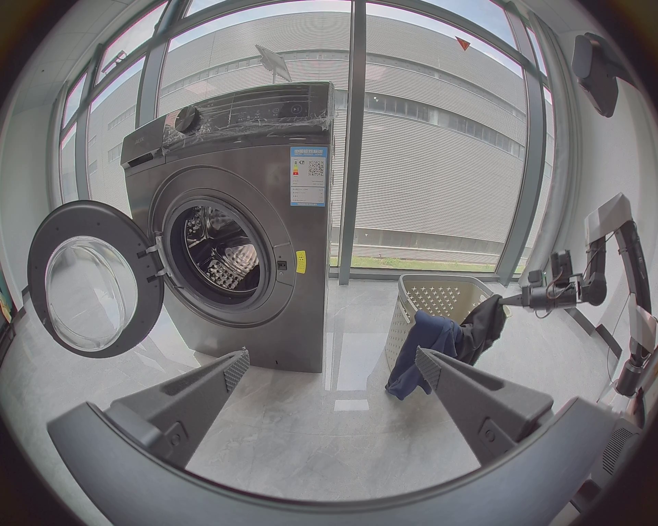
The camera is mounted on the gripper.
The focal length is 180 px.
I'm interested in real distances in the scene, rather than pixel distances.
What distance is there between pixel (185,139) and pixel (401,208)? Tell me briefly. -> ~114.0 cm
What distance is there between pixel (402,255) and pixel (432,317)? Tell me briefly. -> ~91.3 cm
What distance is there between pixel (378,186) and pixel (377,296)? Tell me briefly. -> ~68.0 cm
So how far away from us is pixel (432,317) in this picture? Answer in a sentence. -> Its depth is about 39.7 cm.
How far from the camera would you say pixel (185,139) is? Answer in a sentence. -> Its depth is about 25.8 cm.
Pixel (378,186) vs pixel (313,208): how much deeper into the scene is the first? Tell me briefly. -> About 70.0 cm further away.
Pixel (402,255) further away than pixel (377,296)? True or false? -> True
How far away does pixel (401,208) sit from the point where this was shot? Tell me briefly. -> About 109.1 cm.
